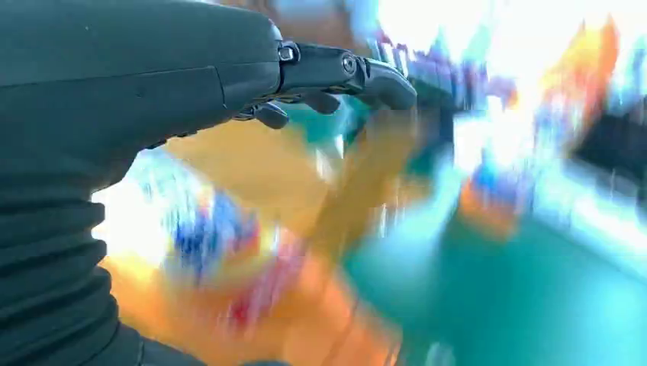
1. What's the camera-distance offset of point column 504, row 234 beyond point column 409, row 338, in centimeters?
Approx. 18.6 centimetres.
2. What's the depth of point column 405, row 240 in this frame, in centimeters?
Approx. 31.4 centimetres.
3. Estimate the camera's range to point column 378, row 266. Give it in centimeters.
Approx. 26.7 centimetres.
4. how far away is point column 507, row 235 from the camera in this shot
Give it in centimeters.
Approx. 39.5 centimetres.
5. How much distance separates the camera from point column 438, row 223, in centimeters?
Approx. 36.9 centimetres.
